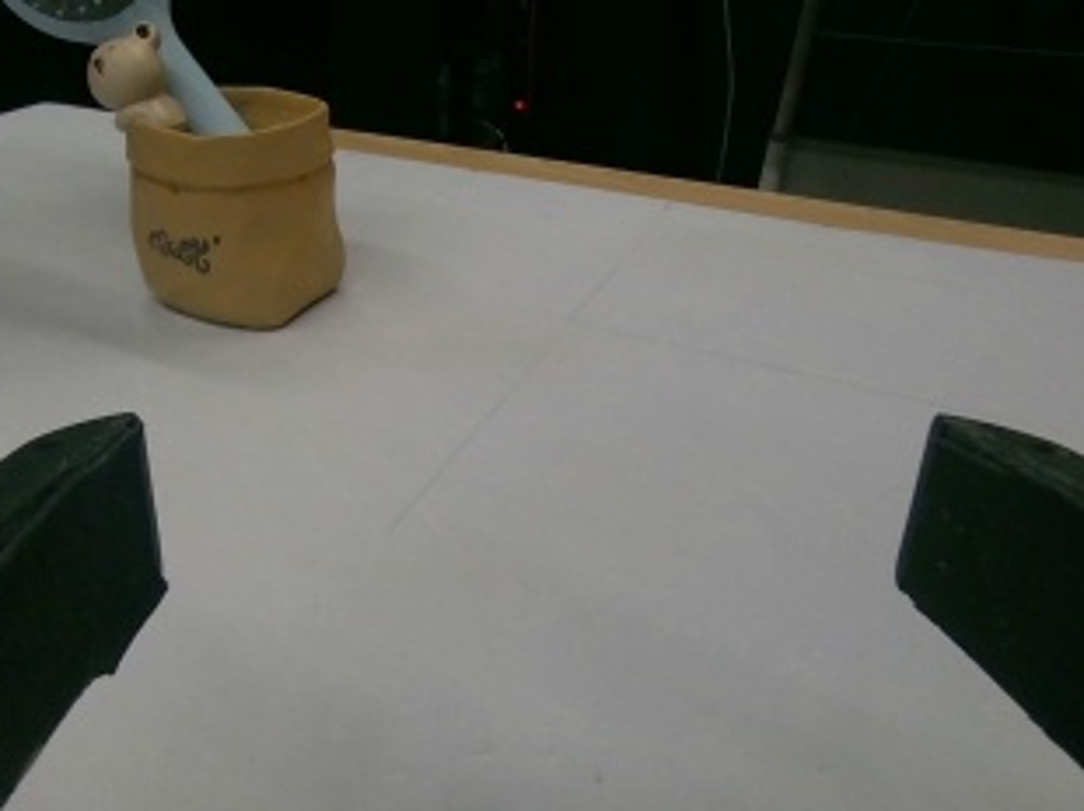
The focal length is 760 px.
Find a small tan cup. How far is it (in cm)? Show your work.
Pixel: (239, 253)
Edge pixels: (135, 222), (333, 198)
Size in pixels = √((333 − 135)² + (222 − 198)²) = 199 px
Real size ≈ 7.7 cm
Distance = focal length × real size / size in pixels = 760 × 7.7 / 199 = 29.4 cm
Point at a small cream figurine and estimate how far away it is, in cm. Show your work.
Pixel: (127, 71)
Edge pixels: (96, 96), (163, 75)
Size in pixels = √((163 − 96)² + (96 − 75)²) = 70 px
Real size ≈ 2.4 cm
Distance = focal length × real size / size in pixels = 760 × 2.4 / 70 = 26.1 cm
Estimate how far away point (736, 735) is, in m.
0.159
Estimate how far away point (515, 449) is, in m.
0.238
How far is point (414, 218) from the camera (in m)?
0.400
